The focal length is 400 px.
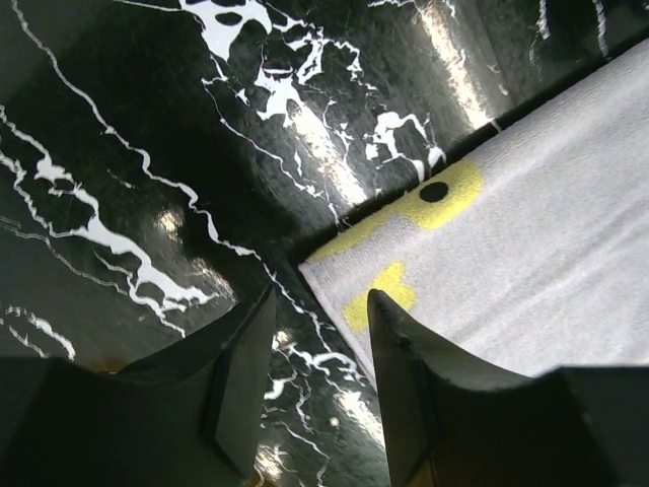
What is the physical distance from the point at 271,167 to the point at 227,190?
0.022m

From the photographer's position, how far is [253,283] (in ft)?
0.645

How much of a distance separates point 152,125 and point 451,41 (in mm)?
138

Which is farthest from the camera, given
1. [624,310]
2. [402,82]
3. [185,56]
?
[624,310]

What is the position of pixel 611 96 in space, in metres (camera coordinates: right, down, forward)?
(0.147, -0.077, 0.201)

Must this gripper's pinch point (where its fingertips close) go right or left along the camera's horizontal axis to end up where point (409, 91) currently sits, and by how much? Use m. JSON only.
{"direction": "right", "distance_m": 0.041}

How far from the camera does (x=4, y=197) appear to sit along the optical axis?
156 millimetres

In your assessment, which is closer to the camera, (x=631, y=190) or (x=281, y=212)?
(x=281, y=212)

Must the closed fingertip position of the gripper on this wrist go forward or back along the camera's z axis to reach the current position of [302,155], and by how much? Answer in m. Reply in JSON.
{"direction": "forward", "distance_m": 0.032}

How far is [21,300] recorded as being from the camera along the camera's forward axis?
171mm

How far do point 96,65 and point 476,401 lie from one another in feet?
0.560

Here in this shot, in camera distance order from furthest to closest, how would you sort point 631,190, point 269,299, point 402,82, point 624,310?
point 624,310
point 631,190
point 402,82
point 269,299

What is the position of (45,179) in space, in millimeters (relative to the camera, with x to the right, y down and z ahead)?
(-113, -27, 157)

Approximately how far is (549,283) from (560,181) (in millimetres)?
64

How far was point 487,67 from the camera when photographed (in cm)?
18.9

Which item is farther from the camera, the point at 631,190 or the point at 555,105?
the point at 631,190

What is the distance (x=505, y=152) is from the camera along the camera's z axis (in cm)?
19.8

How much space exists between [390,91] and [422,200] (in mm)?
53

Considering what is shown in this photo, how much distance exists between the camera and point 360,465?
0.862ft

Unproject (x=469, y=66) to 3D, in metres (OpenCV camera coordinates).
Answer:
(0.068, -0.086, 0.187)

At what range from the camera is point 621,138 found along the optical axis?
21.3 cm

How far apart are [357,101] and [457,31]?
2.23 inches

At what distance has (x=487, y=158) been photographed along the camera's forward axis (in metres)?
0.196

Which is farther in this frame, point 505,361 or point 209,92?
point 505,361

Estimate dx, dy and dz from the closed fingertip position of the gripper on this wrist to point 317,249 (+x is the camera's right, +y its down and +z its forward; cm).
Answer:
(-0.2, -1.8, 5.0)

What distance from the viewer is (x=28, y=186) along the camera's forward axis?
0.157 meters

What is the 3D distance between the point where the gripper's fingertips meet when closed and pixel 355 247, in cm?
4.9
